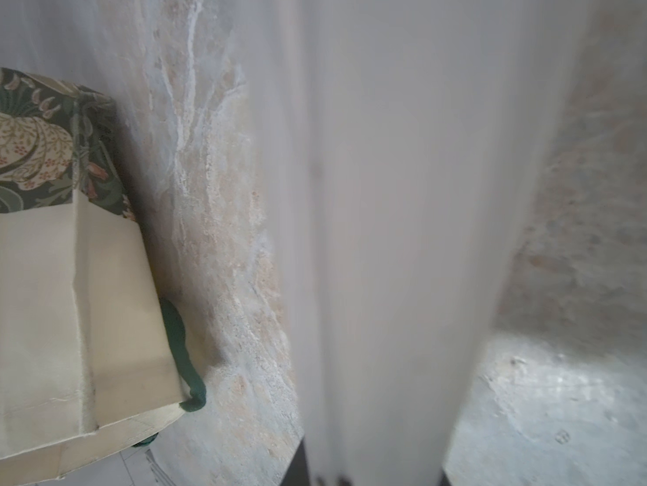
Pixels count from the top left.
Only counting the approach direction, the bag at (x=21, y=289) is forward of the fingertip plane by 9.2 centimeters.
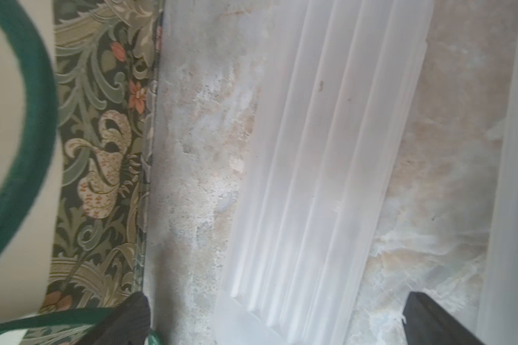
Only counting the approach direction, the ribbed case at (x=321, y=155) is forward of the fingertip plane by 7.0 centimeters.
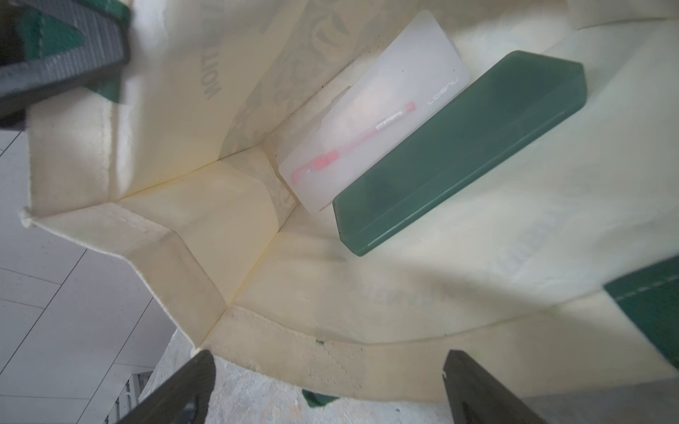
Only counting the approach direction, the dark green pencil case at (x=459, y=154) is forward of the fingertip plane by 11.2 centimeters.
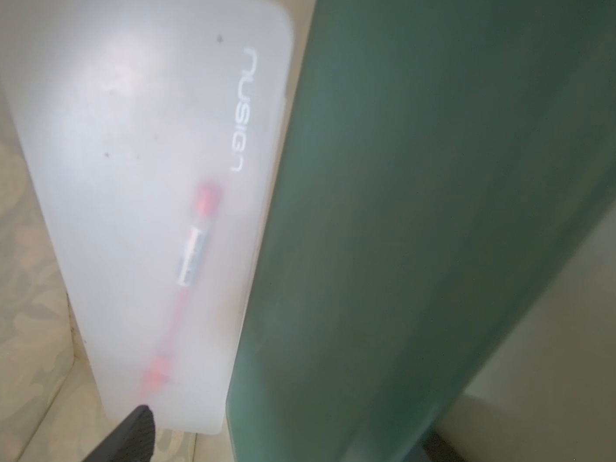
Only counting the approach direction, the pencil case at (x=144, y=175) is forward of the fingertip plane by 3.7 centimeters.
